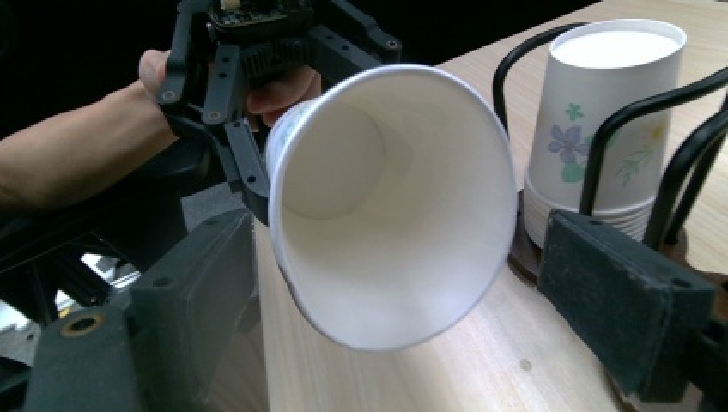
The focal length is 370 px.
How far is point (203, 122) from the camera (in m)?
0.145
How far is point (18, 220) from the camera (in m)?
0.371
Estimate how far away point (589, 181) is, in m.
0.171
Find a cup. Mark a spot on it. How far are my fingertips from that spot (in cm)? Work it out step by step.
Where the fingertips would meet: pixel (392, 227), depth ≈ 11.2 cm
Cup: pixel (392, 205), depth ≈ 15.4 cm
Ahead = object depth - fingertip depth = 15.4 - 11.2 = 4.2 cm
Right of the fingertips ≈ 0.3 cm
Down from the fingertips ≈ -0.7 cm
Distance = √(ahead² + right² + down²) = √(4.2² + 0.3² + (-0.7)²) = 4.3 cm
